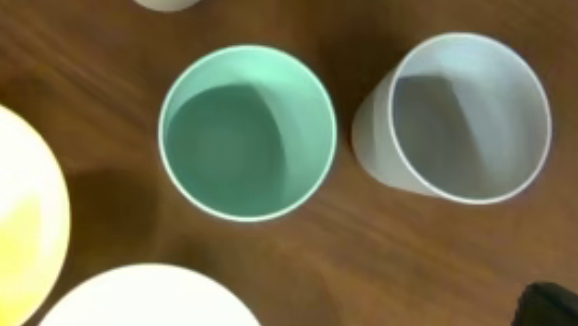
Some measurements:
The spot at <64, 233> closer than 0.2 metres to the lens? Write 1 for yes and 0 for no.
Answer: 0
Along the viewing direction, how far away is the spot at <563, 101>?
Answer: 0.438 metres.
I need the actual distance from the spot at <253, 148> to the spot at <64, 233>, not the on-screen one.
Answer: 0.111 metres.
